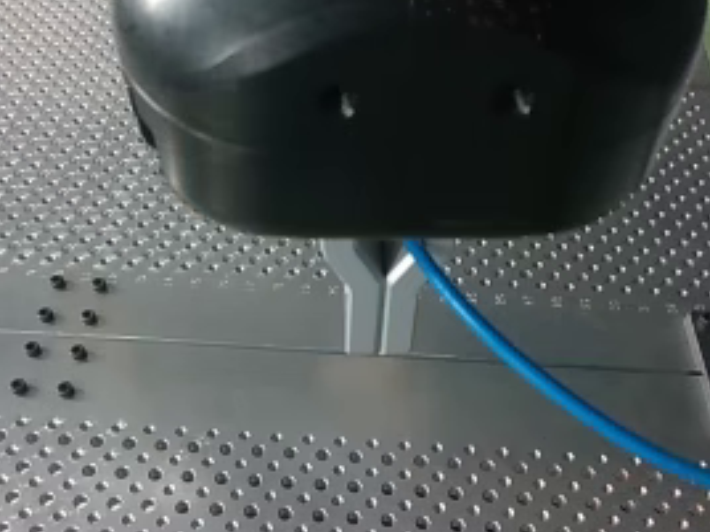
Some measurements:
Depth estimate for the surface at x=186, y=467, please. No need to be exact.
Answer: 19 inches.
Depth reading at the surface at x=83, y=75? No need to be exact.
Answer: 29 inches.
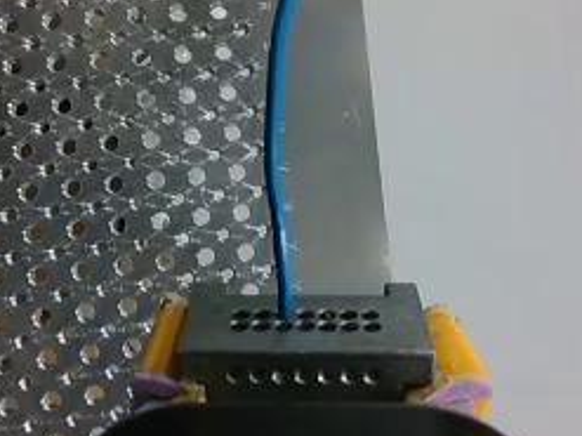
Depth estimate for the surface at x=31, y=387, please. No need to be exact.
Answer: 14 inches.
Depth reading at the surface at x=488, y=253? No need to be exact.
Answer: 15 inches.
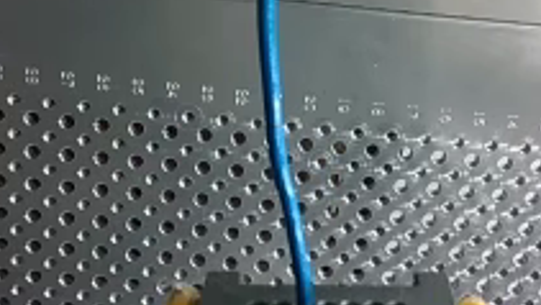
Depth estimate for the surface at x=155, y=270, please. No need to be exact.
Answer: 19 inches.
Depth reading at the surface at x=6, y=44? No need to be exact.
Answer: 18 inches.
